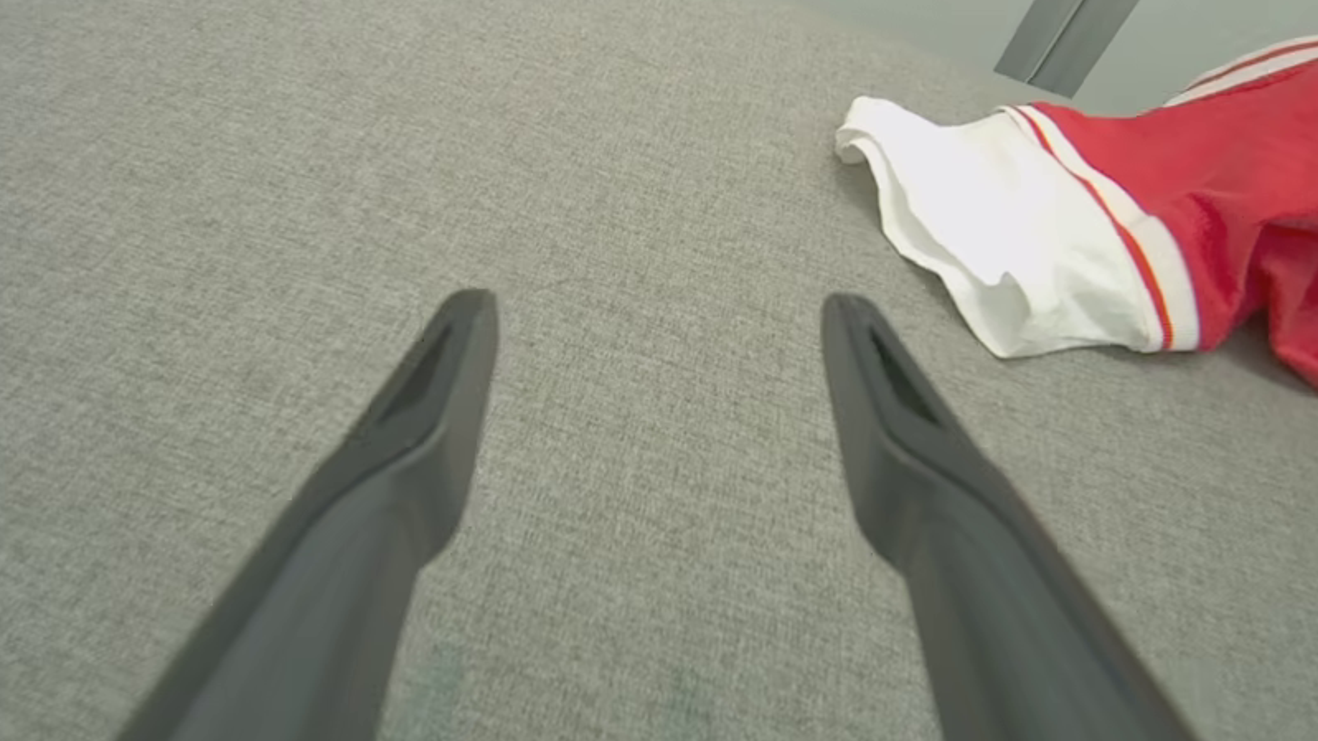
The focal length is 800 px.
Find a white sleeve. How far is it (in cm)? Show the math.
Location: (998, 221)
Opposite edges: (884, 100), (1107, 344)
Apparent size = √((1107 − 884)² + (344 − 100)²) = 331 px
True size ≈ 10.7 cm
Depth = focal length × true size ÷ apparent size = 800 × 10.7 ÷ 331 = 25.9 cm
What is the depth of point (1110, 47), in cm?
67.5
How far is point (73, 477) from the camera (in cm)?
15.7
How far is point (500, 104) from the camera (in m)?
0.272
